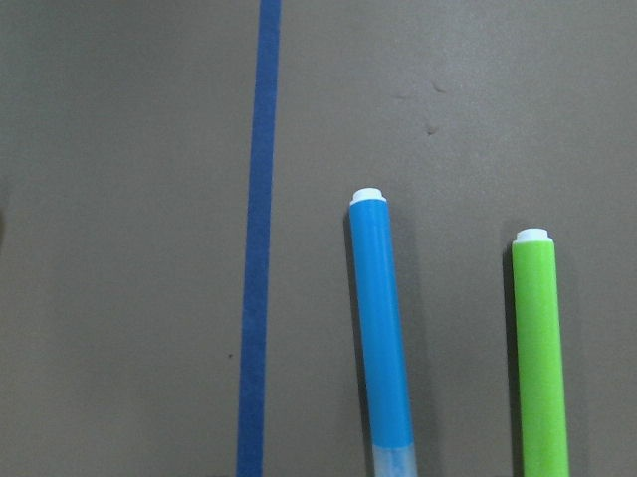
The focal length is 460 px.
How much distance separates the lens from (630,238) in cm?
19.1

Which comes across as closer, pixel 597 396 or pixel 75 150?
pixel 597 396

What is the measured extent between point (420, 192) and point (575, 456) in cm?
11.9

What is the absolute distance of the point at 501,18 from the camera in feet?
0.705

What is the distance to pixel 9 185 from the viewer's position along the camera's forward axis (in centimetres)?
20.4

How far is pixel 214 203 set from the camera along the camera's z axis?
199 mm

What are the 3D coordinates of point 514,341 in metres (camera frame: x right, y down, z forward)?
(0.078, 0.042, 0.183)

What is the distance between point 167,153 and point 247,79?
0.164 ft

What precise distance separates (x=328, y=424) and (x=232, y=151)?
0.400 ft

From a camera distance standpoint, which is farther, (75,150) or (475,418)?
(75,150)

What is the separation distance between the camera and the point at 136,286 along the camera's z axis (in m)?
0.192

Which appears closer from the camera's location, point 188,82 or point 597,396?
point 597,396

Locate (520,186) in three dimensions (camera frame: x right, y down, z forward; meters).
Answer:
(0.087, -0.022, 0.197)

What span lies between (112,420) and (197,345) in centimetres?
4.3

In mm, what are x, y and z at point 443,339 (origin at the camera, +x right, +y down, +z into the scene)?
(50, 41, 185)

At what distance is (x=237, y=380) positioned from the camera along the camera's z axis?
183 millimetres

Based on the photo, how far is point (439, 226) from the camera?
0.195m

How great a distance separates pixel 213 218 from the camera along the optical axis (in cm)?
19.8

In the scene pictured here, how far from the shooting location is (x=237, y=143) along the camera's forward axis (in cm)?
20.5

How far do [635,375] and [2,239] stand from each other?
0.879 ft

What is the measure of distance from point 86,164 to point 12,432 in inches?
4.50
